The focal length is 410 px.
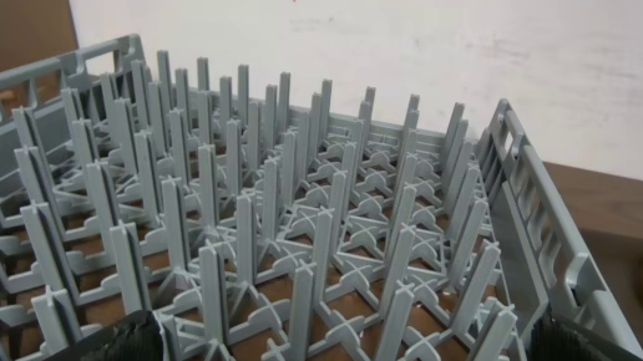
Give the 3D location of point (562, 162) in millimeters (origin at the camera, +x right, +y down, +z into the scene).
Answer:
(354, -27, 574)

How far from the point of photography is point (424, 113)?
0.590m

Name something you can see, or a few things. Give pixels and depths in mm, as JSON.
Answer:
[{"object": "rack", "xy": [315, 254], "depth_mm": 272}]

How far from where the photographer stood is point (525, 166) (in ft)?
1.168

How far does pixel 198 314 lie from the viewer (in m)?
0.279

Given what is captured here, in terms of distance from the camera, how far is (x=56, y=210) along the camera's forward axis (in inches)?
12.13

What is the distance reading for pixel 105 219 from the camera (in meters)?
0.289

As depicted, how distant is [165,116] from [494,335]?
17.50 inches

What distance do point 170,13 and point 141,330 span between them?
61.7 centimetres

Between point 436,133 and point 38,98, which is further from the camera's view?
point 436,133

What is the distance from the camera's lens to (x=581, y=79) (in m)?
0.516

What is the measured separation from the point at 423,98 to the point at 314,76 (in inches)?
6.35

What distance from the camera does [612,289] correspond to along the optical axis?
35.2 cm

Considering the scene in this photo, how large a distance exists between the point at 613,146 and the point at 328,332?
51.4 cm

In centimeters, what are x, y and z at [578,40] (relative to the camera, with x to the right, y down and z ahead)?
(32.6, -17.7, 49.7)

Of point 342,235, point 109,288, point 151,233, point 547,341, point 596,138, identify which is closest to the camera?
point 547,341

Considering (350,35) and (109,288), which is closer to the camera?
(109,288)

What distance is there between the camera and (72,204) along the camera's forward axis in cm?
36.1
